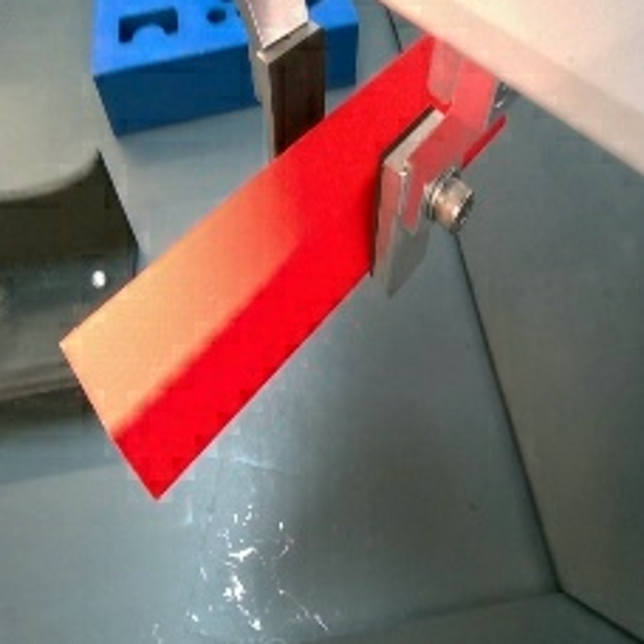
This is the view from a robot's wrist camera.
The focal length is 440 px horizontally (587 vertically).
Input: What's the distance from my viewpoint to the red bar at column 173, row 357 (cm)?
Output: 10.1 cm from the camera.
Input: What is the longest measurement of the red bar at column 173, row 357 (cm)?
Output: Maybe 11.5 cm.
